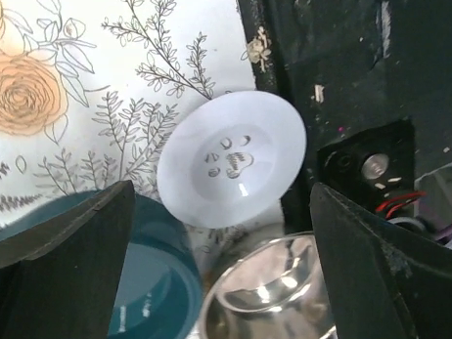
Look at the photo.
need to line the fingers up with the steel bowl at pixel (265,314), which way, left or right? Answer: right
